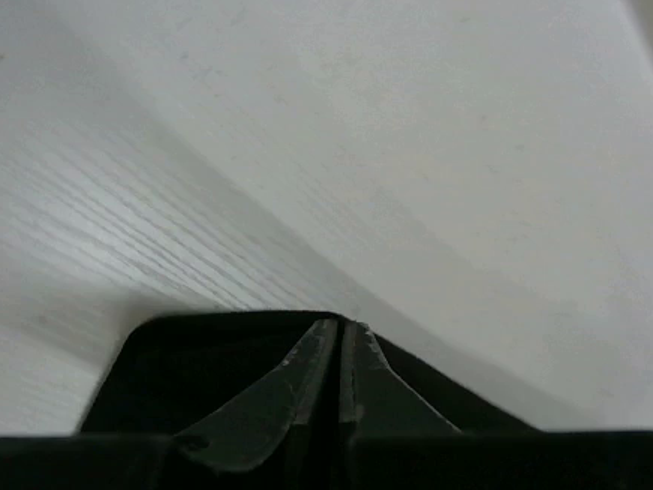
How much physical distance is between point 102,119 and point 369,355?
155mm

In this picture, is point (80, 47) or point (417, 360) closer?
point (80, 47)

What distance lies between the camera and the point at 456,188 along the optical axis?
1.136ft

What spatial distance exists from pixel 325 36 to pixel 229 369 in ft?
0.53

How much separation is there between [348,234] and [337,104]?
0.06 meters

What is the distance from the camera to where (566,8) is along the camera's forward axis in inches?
16.64

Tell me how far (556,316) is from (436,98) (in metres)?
0.20

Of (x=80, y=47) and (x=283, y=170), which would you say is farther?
(x=283, y=170)

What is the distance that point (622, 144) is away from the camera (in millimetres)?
485

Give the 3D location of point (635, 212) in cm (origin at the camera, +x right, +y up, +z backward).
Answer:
(27.7, 3.0, -50.7)

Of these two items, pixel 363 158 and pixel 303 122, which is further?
pixel 363 158

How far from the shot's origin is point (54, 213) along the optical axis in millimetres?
209

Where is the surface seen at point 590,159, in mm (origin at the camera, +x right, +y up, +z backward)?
(208, 67, -451)

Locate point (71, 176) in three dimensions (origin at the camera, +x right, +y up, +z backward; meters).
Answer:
(-0.090, 0.024, -0.212)

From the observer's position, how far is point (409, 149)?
0.32 meters

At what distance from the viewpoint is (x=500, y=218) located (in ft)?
1.24

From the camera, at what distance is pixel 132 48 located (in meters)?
0.23

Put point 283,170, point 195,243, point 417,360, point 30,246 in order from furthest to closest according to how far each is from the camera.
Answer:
point 417,360 > point 283,170 > point 195,243 > point 30,246

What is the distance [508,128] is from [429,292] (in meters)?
0.13

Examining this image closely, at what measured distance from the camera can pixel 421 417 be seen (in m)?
0.08

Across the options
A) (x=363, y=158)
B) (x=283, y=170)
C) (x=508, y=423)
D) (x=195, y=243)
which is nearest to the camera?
(x=195, y=243)

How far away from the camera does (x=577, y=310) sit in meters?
0.44

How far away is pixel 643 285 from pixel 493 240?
24.1cm
